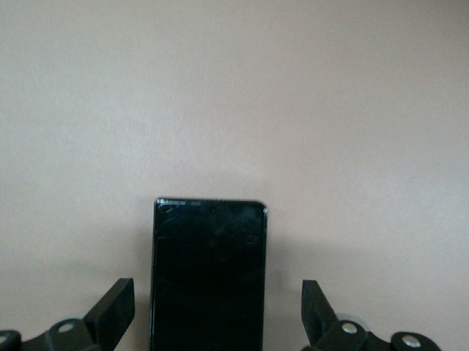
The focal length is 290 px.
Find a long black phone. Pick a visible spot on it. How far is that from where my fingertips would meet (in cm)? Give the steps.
Where the fingertips would meet: at (218, 285), depth ≈ 16.4 cm
Long black phone: at (209, 267), depth ≈ 16.1 cm
Ahead = object depth − fingertip depth = 16.1 − 16.4 = -0.3 cm
Right of the fingertips ≈ -0.5 cm
Down from the fingertips ≈ -1.2 cm
Distance = √(ahead² + right² + down²) = √((-0.3)² + (-0.5)² + (-1.2)²) = 1.3 cm
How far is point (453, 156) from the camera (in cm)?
21.1
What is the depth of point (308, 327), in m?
0.133
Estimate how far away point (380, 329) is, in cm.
19.8
